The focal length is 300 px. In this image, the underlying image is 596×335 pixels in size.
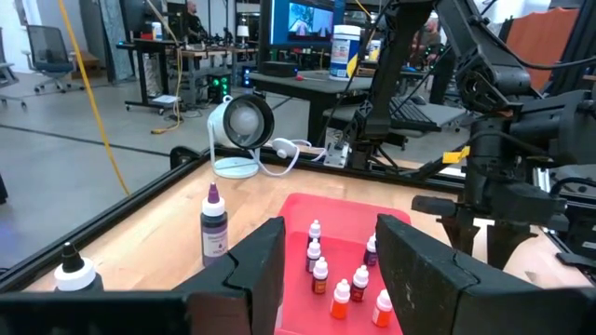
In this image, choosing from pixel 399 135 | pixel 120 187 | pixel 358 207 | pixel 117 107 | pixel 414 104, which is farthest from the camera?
pixel 117 107

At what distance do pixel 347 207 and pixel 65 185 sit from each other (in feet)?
8.526

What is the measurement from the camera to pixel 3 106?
400.3cm

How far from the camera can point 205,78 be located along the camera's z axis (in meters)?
4.709

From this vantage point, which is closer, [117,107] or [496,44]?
[496,44]

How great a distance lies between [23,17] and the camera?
441.3 cm

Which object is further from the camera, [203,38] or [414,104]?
[203,38]

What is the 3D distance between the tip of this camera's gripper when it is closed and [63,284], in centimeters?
26.8

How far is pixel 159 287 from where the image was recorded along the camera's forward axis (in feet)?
1.215

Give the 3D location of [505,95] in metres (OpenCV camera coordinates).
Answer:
(0.258, -0.095, 0.377)

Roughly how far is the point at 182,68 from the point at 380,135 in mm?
4337

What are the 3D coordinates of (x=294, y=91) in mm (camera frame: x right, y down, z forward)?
(-24, -325, 1245)

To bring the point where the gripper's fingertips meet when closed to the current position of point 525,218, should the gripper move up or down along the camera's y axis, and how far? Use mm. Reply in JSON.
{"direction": "down", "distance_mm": 34}

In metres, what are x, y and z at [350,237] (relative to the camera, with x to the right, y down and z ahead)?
(0.082, 0.110, 0.491)

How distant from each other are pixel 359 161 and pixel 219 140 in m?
0.335

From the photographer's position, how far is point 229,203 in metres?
0.581

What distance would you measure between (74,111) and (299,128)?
3194mm

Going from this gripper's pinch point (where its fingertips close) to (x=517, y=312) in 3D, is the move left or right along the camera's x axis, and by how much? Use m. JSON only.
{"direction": "right", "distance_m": 0.023}

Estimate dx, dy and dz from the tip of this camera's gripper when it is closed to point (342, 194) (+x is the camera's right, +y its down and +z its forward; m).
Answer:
(0.082, 0.035, 0.555)

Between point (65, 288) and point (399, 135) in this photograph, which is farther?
point (399, 135)

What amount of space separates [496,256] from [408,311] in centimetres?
39.1

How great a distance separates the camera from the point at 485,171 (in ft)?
1.189

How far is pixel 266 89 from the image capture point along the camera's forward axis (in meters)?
1.315

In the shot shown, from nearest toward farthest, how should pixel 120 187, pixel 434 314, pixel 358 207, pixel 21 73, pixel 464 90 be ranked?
1. pixel 434 314
2. pixel 464 90
3. pixel 358 207
4. pixel 120 187
5. pixel 21 73

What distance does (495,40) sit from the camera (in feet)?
1.343

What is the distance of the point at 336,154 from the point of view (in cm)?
84.1

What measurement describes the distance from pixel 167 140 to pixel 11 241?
1.818m
